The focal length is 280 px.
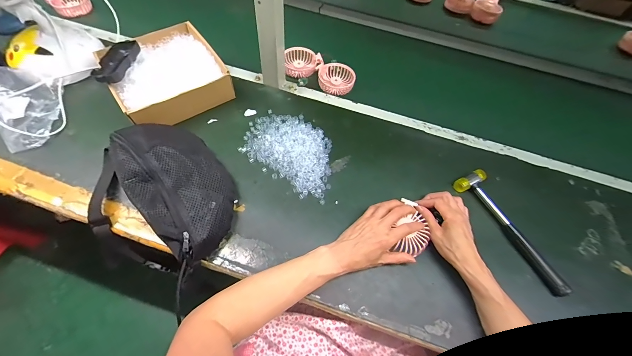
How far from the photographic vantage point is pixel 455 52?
805mm

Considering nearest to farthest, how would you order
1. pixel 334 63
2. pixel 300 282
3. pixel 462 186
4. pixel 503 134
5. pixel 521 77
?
pixel 300 282 → pixel 462 186 → pixel 334 63 → pixel 521 77 → pixel 503 134

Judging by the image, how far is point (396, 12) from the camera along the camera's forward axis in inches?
41.90

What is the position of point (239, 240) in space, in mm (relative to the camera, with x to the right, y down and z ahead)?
(-127, 105, 460)

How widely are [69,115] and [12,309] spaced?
2.949 ft

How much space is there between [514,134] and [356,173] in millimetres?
862

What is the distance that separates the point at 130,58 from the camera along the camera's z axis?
532mm

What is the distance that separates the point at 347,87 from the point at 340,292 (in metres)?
0.458

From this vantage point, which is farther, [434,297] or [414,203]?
[414,203]

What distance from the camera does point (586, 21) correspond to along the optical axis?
0.894 metres

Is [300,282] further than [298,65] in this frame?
No

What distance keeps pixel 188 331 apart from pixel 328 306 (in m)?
0.199

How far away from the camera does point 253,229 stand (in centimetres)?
47.4

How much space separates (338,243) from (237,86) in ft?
1.407

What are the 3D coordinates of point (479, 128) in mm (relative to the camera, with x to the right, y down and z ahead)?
(656, -198, 1109)

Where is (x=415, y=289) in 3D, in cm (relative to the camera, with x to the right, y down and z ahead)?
(16.0, 18.0, 44.8)

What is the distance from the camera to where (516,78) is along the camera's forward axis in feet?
2.678

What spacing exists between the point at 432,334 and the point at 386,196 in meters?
0.229

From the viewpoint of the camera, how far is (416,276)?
45.4 cm

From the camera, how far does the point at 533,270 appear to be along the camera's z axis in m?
0.473

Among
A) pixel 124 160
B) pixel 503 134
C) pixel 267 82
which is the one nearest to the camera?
pixel 124 160

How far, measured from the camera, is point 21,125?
523 mm

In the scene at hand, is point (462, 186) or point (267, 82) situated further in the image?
point (267, 82)
